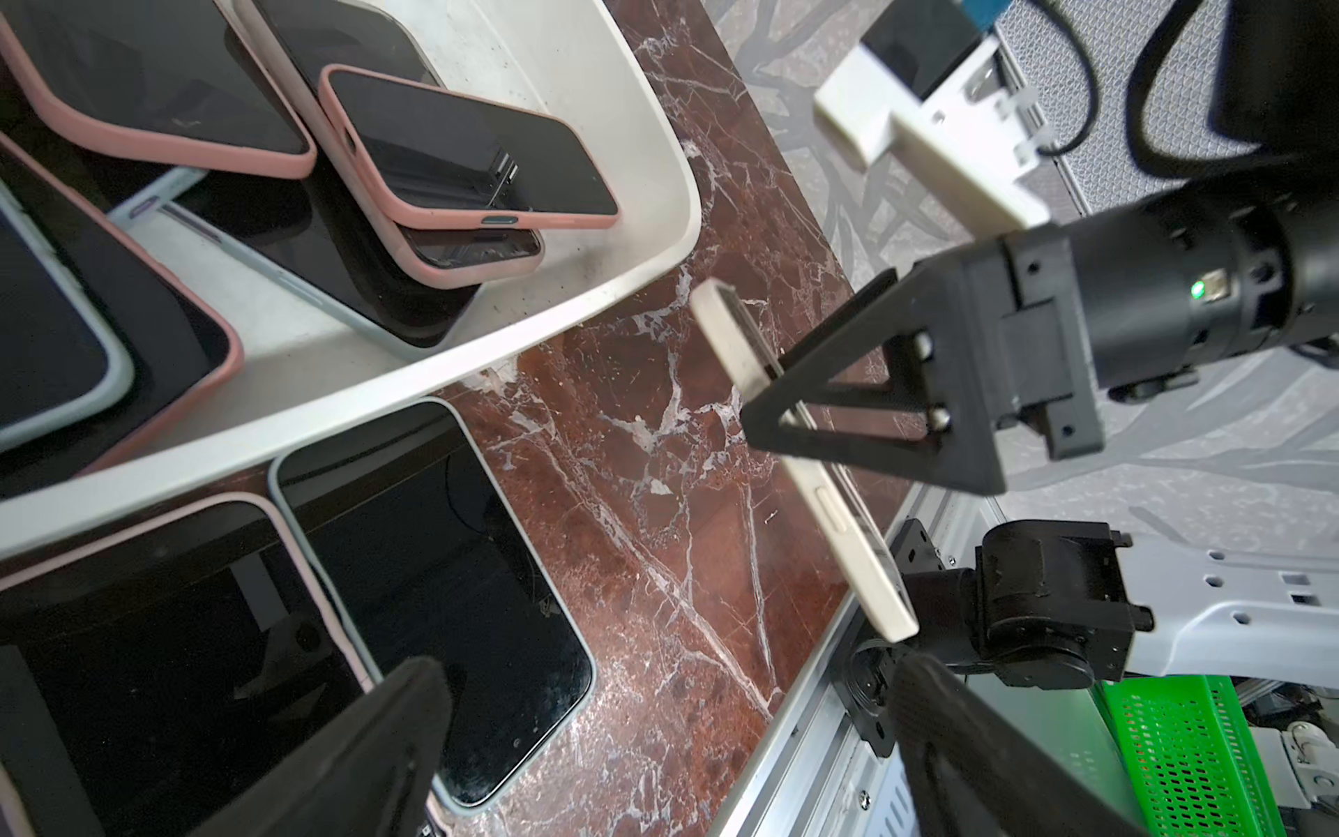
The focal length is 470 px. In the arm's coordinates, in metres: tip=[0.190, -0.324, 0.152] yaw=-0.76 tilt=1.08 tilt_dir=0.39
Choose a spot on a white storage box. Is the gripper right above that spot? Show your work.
White storage box: pixel (532, 54)
Spot straight below the gripper: (469, 677)
Error right in the picture ≈ -0.030 m (measured parallel to the ground, though from here the point appears right of the landing spot)
Error up in the picture ≈ 0.337 m
Picture right, in the arm's axes = (cos(yaw), sin(yaw)) = (cos(-0.76), sin(-0.76)) = (0.725, -0.689)
Picture up, in the arm's axes = (-sin(yaw), cos(yaw)) = (0.689, 0.725)
Move = error right × picture right + error up × picture up = -0.030 × (0.725, -0.689) + 0.337 × (0.689, 0.725) = (0.210, 0.265) m
Goal = tip + move = (0.190, -0.324) + (0.210, 0.265) = (0.400, -0.059) m
Distance to move = √(0.210² + 0.265²) = 0.338 m
Lined up (within 0.02 m)? 0.338 ≥ 0.02, so no
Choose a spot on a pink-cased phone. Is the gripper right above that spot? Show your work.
Pink-cased phone: pixel (415, 216)
Spot straight below the gripper: (469, 677)
Error right in the picture ≈ -0.064 m
Error up in the picture ≈ 0.162 m
Picture right, in the arm's axes = (cos(yaw), sin(yaw)) = (cos(-0.76), sin(-0.76)) = (0.725, -0.689)
Picture up, in the arm's axes = (-sin(yaw), cos(yaw)) = (0.689, 0.725)
Move = error right × picture right + error up × picture up = -0.064 × (0.725, -0.689) + 0.162 × (0.689, 0.725) = (0.065, 0.162) m
Goal = tip + move = (0.190, -0.324) + (0.065, 0.162) = (0.255, -0.162) m
Distance to move = √(0.065² + 0.162²) = 0.175 m
Lined up (within 0.02 m)? 0.175 ≥ 0.02, so no
